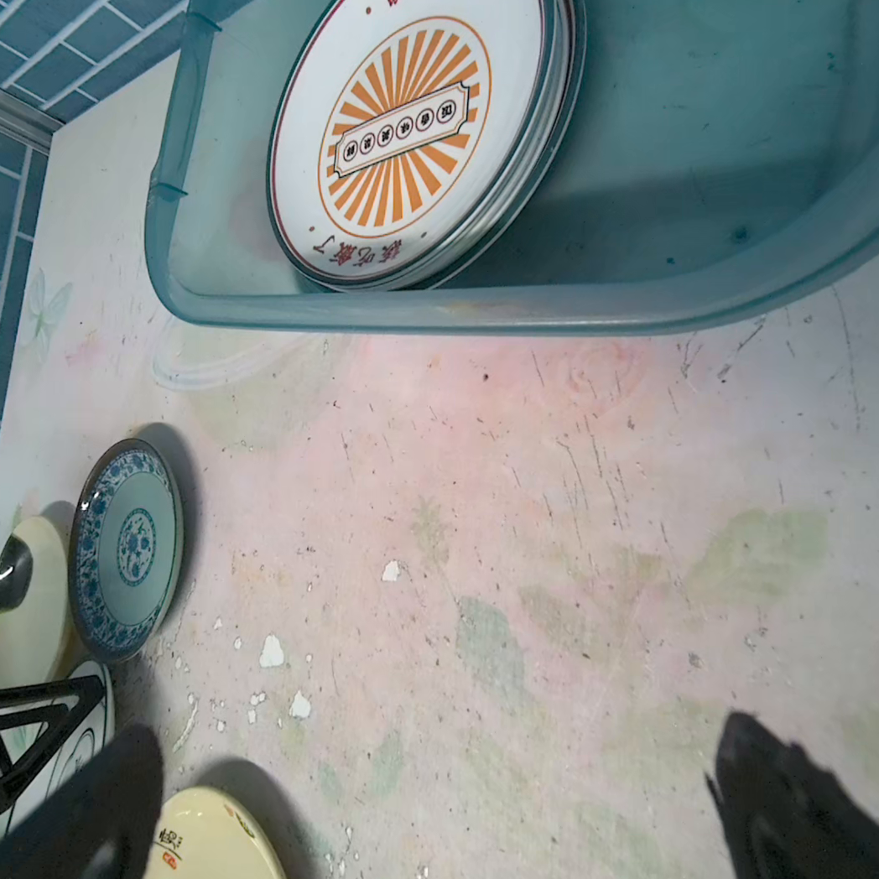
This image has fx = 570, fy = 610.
1. If the camera panned right, would the plastic bin at pixel 809,32's distance from the centre of the view grow?
No
2. In standard image coordinates, is the x value of the plastic bin at pixel 809,32 greater than half the image width?
Yes
